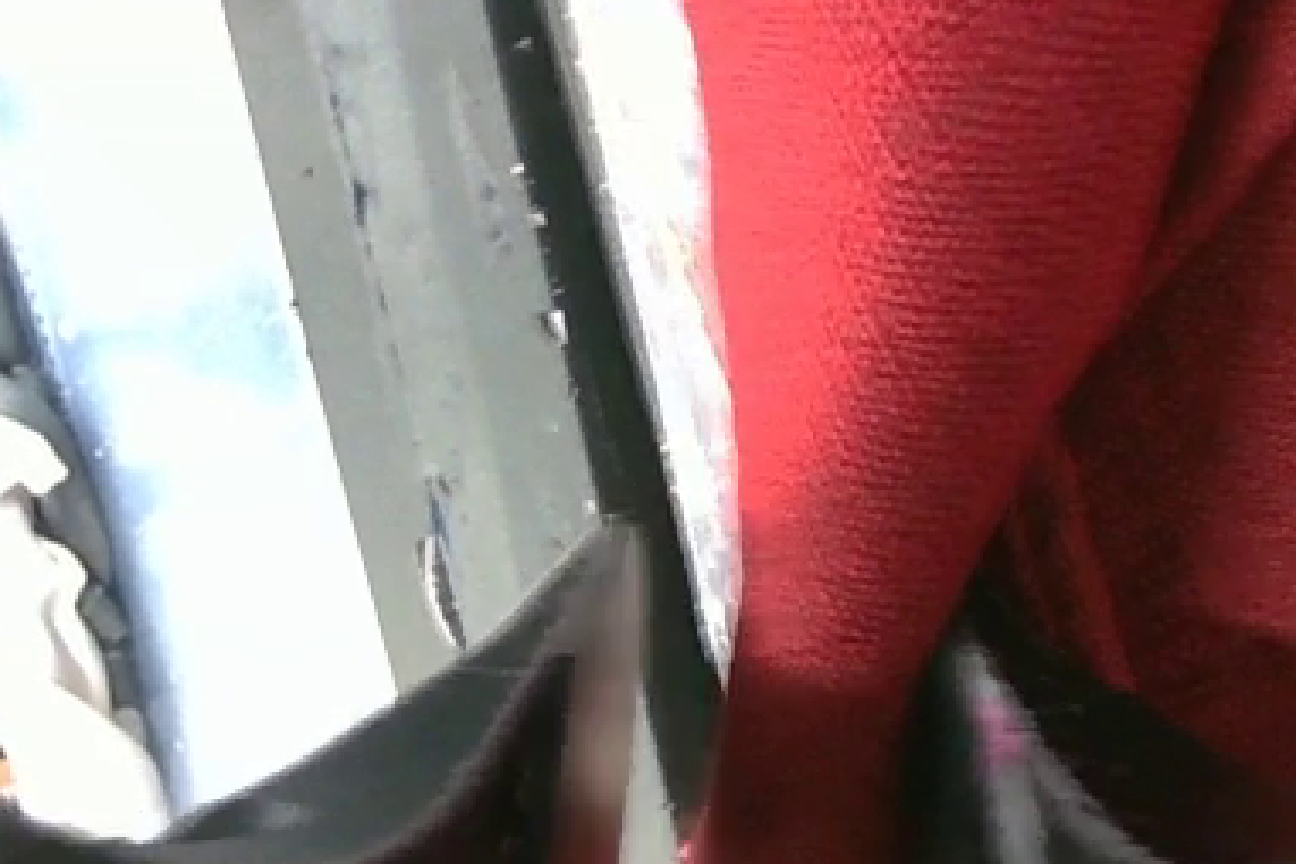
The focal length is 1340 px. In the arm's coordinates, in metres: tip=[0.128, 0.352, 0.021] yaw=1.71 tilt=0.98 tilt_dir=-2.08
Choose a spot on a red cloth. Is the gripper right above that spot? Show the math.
Red cloth: pixel (1287, 5)
Going straight down, the gripper lands at: (870, 526)
Offset right in the picture: about 0.050 m
Offset up in the picture: about 0.063 m
Picture right, in the arm's axes = (cos(yaw), sin(yaw)) = (cos(1.71), sin(1.71)) = (-0.139, 0.990)
Picture up, in the arm's axes = (-sin(yaw), cos(yaw)) = (-0.990, -0.139)
Move = offset right * picture right + offset up * picture up = 0.050 * (-0.139, 0.990) + 0.063 * (-0.990, -0.139) = (-0.069, 0.041) m
Goal = tip + move = (0.128, 0.352) + (-0.069, 0.041) = (0.059, 0.393) m
Distance to move = sqrt((-0.069)^2 + 0.041^2) = 0.080 m
Lined up (within 0.02 m)? 0.080 >= 0.02, so no
